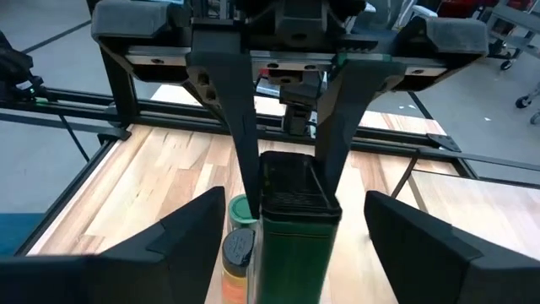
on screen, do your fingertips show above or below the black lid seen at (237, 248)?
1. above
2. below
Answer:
1.
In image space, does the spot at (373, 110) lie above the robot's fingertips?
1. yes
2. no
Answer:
1.
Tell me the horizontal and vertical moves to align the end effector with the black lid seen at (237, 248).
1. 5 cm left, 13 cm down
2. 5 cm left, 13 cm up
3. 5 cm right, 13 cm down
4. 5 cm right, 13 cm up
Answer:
1.
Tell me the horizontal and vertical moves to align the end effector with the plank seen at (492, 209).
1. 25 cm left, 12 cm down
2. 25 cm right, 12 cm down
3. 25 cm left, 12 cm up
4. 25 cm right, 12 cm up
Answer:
2.
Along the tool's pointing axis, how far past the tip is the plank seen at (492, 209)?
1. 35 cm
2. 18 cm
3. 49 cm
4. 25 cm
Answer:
2.
